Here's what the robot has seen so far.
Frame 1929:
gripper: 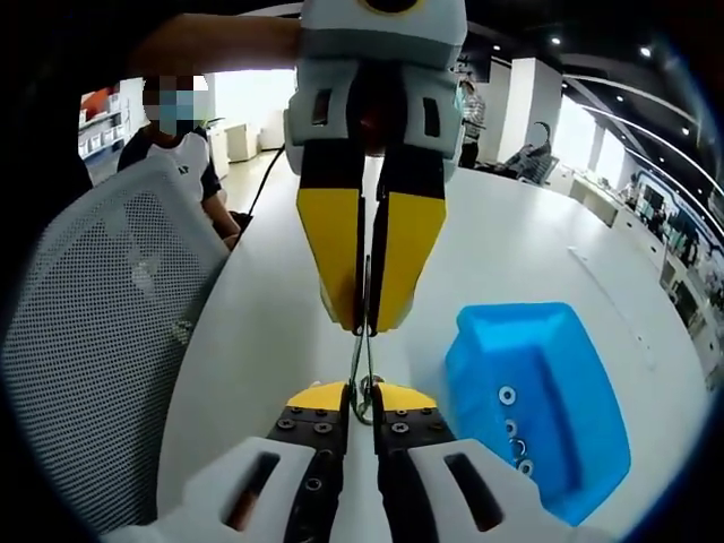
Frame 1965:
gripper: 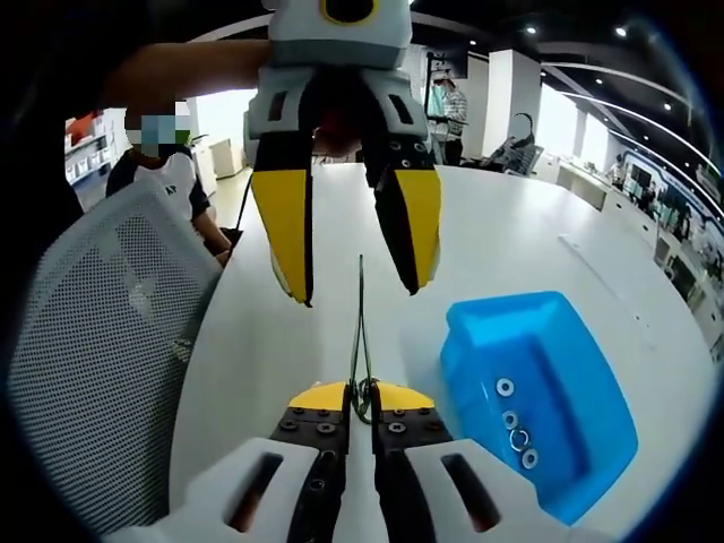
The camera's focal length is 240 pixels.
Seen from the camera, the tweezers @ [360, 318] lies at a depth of 0.201 m.
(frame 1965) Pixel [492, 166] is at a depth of 1.836 m.
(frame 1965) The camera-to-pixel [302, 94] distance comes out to 0.085 m.
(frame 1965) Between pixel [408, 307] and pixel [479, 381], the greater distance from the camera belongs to pixel [408, 307].
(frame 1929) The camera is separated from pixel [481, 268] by 0.268 m.
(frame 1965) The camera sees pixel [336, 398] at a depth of 0.094 m.
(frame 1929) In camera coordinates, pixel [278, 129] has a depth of 3.526 m.
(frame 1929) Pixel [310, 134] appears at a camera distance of 0.077 m.
